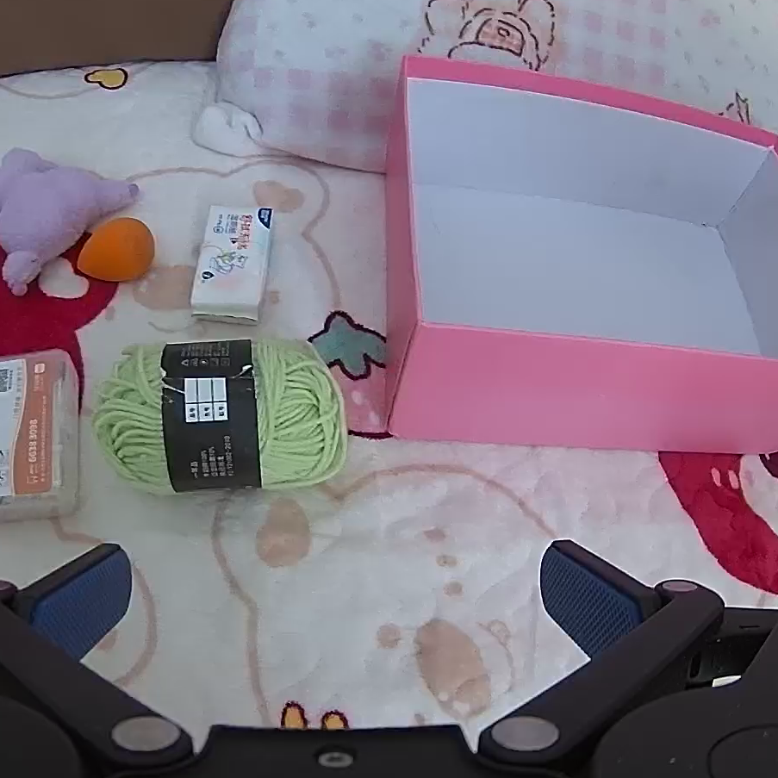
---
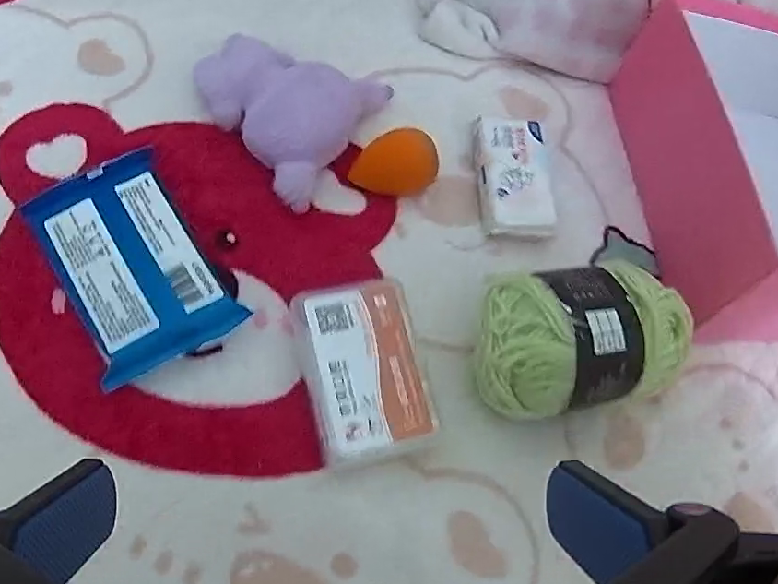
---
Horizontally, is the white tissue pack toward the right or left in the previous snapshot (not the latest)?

left

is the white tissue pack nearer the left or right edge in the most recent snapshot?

right

